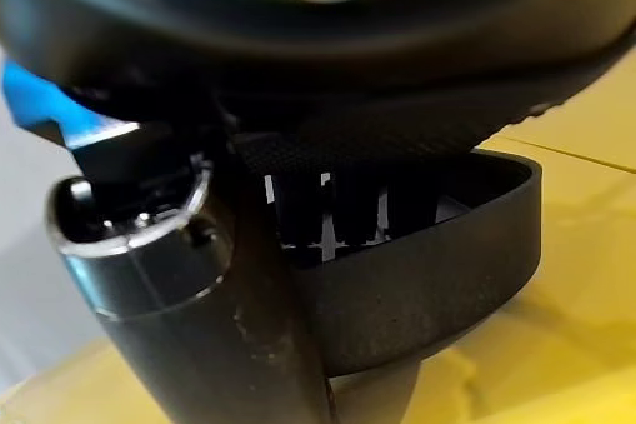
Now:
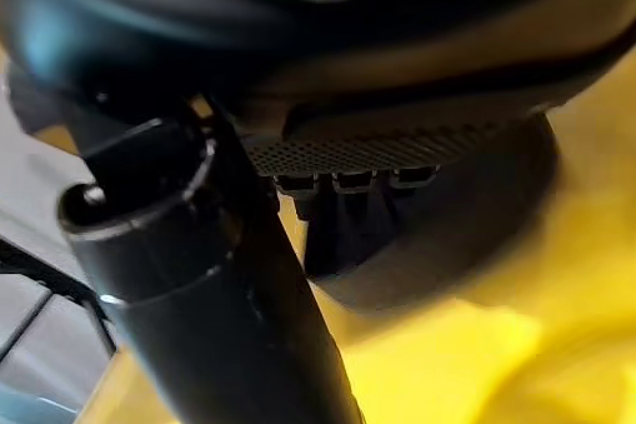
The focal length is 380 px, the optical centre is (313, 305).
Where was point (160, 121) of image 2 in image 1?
on the gripper
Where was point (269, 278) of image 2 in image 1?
on the gripper
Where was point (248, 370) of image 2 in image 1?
moved
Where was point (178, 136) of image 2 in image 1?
on the gripper
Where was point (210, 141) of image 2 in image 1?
on the gripper
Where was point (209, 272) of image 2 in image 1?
on the gripper
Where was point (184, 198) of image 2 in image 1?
on the gripper
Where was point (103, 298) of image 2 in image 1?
on the gripper
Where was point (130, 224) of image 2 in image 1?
on the gripper
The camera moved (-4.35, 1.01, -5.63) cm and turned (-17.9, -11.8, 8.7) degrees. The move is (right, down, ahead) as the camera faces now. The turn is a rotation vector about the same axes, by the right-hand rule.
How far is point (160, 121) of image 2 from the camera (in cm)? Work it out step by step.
Same point in image 1: it moves with the camera, so can't triangulate
Estimated depth ≈ 5.4 cm
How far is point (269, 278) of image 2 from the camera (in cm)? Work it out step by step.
Same point in image 1: it moves with the camera, so can't triangulate
Estimated depth ≈ 6.7 cm
